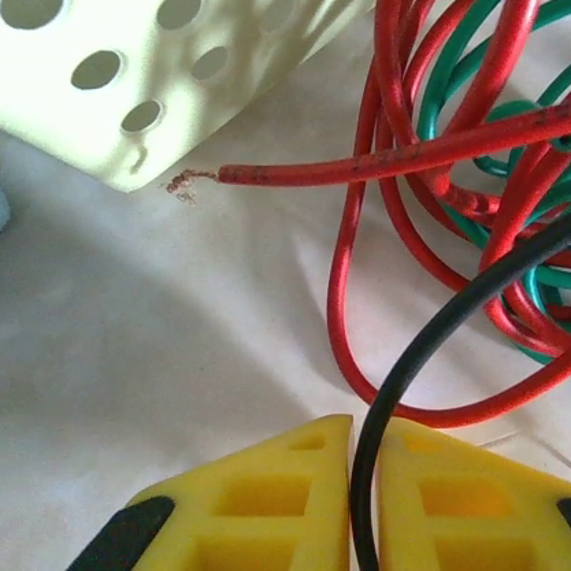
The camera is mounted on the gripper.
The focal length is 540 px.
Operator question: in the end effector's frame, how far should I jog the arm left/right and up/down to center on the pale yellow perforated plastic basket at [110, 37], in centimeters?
left 3.4 centimeters and up 6.6 centimeters
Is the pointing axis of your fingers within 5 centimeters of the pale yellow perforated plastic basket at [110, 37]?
no
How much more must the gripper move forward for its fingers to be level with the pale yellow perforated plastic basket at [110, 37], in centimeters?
approximately 0.7 centimeters
